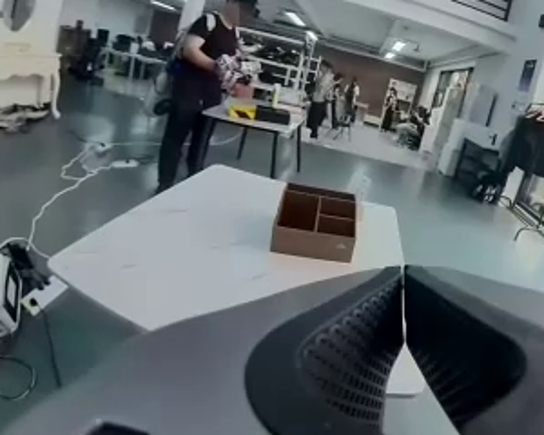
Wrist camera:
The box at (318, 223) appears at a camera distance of 0.7 m.
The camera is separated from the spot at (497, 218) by 2.6 m.
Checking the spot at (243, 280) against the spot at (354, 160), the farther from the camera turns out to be the spot at (354, 160).
